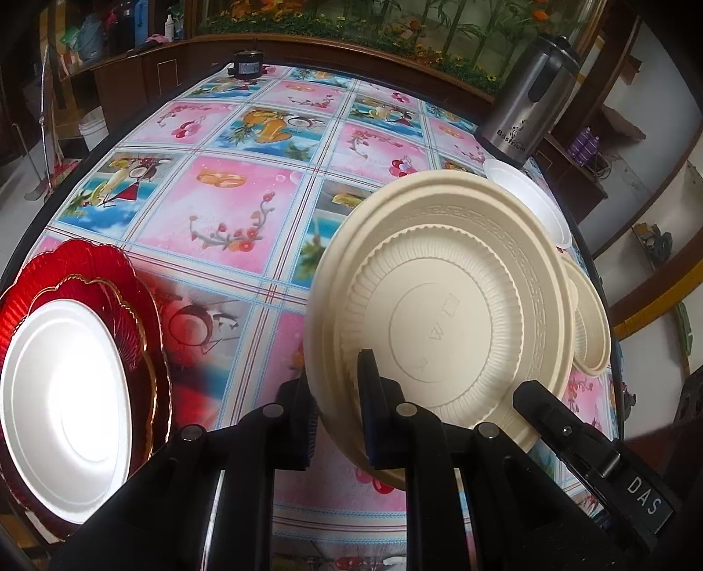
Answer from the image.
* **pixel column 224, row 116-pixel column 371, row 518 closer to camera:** pixel column 371, row 518
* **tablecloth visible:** 1
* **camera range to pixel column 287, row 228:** 22.3 cm
